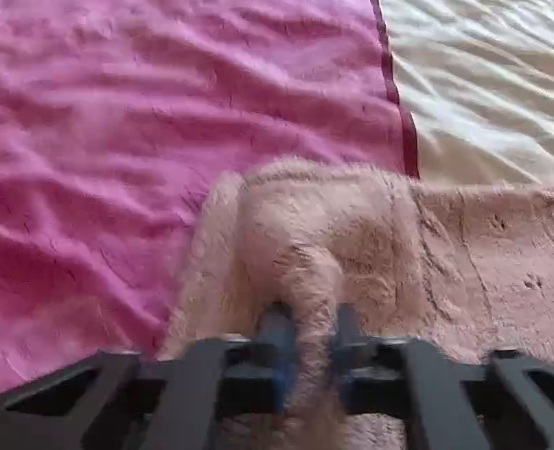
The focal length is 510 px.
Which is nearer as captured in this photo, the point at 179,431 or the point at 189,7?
the point at 179,431

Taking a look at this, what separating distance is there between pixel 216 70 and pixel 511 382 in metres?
0.306

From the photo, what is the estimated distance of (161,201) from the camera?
247mm

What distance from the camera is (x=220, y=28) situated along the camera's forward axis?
0.393 m

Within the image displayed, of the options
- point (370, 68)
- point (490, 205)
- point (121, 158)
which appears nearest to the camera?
point (490, 205)

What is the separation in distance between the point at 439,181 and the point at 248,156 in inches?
4.31

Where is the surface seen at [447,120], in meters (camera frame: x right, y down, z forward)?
(0.116, -0.071, 0.331)

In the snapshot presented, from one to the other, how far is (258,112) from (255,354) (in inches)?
9.16

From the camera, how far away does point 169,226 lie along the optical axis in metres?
0.236

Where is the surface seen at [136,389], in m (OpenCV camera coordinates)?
(-0.026, 0.030, 0.088)

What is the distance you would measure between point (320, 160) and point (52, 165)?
0.485ft

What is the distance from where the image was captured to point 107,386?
0.271 feet

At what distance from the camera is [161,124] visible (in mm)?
289

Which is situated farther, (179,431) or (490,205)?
(490,205)

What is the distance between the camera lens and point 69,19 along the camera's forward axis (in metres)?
0.389

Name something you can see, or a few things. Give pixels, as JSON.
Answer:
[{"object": "pink fuzzy garment", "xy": [488, 260]}]

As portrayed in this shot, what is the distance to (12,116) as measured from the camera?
0.284m

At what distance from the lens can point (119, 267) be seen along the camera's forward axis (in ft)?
0.704
